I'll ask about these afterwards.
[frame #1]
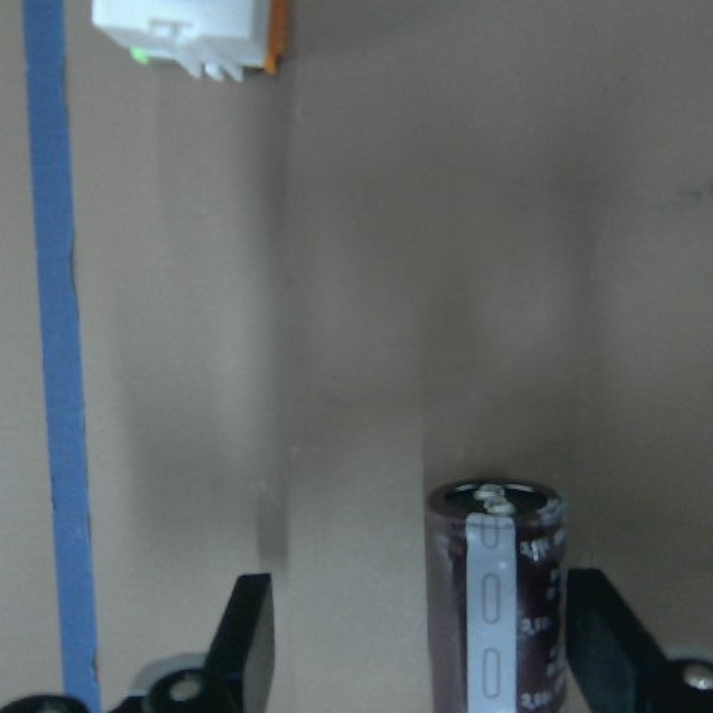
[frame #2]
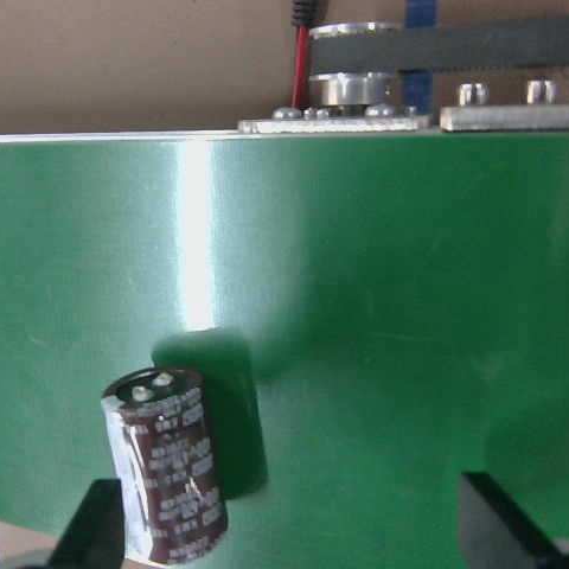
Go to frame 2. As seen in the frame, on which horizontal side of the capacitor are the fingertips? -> right
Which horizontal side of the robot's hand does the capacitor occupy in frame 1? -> right
